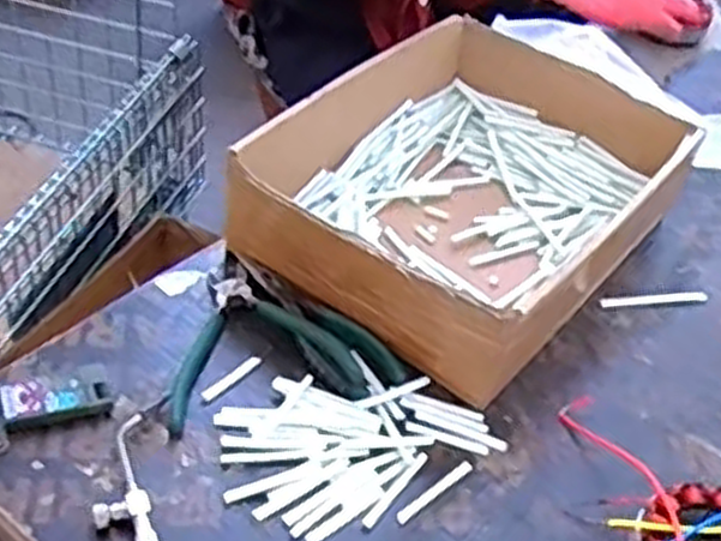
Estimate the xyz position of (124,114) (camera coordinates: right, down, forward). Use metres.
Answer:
(-0.294, -0.194, 1.189)

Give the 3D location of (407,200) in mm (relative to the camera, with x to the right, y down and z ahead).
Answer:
(38, -57, 799)

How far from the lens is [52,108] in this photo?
1.525 meters

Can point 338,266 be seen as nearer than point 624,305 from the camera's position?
Yes

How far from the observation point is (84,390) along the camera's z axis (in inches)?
23.63

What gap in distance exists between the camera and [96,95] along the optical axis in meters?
1.477

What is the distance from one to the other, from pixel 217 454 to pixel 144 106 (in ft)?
2.508

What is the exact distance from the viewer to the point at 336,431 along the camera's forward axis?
1.992 ft

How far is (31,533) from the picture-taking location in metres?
0.534

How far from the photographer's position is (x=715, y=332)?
738mm

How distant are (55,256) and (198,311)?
0.484 m

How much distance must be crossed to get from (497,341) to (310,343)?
12.5 cm

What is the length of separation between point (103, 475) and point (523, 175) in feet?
1.450

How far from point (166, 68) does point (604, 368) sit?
2.641ft

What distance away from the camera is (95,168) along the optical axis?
45.12 inches

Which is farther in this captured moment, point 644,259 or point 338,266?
point 644,259

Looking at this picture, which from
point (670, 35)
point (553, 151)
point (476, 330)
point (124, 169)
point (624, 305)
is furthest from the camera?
point (124, 169)

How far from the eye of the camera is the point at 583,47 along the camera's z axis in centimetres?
86.6

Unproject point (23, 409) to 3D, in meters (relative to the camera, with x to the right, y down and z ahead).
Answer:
(-0.207, 0.086, 0.580)

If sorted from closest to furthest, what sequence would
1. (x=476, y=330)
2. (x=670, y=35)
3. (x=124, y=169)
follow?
(x=476, y=330), (x=670, y=35), (x=124, y=169)

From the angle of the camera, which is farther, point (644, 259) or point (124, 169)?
point (124, 169)

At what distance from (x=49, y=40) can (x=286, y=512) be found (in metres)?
1.081

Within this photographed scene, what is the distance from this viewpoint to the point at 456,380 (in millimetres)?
644
